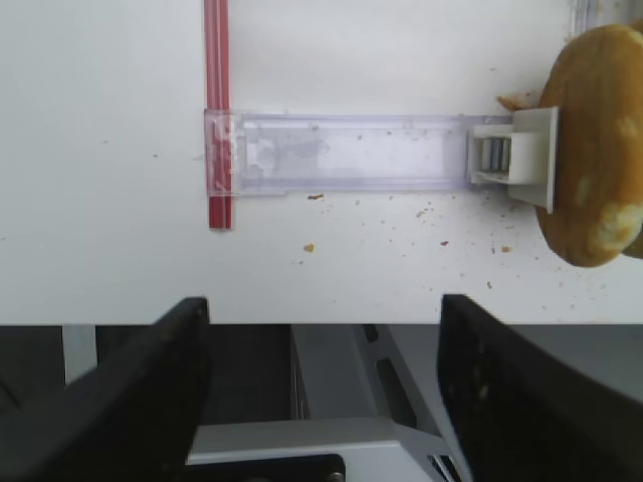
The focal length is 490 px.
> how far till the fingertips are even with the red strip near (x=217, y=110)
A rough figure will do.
12 centimeters
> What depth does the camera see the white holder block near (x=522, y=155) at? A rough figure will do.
19 centimeters
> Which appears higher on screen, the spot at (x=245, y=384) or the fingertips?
the fingertips
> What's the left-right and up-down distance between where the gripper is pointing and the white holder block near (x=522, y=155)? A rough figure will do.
right by 8 centimeters / up by 2 centimeters
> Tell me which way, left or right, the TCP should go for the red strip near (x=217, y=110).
left
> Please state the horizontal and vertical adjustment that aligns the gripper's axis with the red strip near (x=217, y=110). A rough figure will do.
left by 5 centimeters / up by 3 centimeters
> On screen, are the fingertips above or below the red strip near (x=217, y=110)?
below
